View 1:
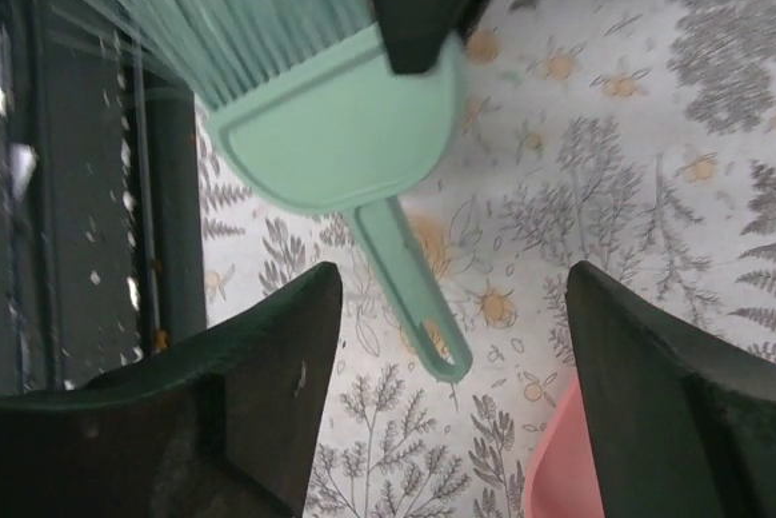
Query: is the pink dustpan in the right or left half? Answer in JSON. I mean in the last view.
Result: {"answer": "right"}
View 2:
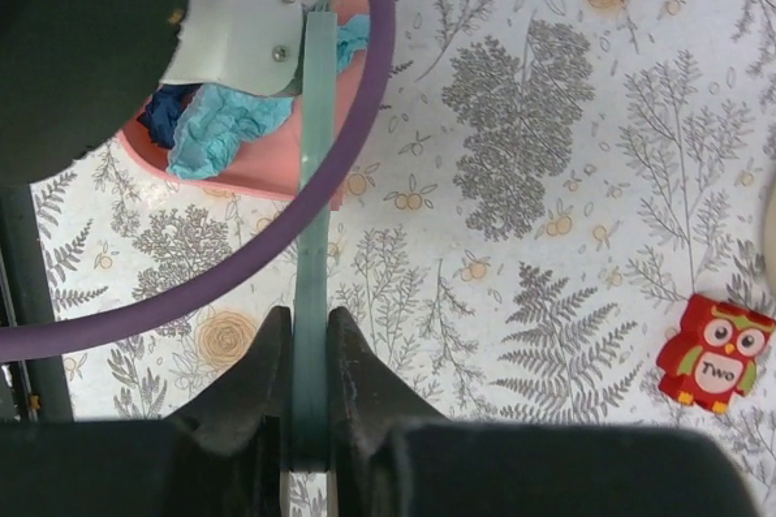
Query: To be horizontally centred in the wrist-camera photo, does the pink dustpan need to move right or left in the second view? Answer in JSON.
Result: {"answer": "right"}
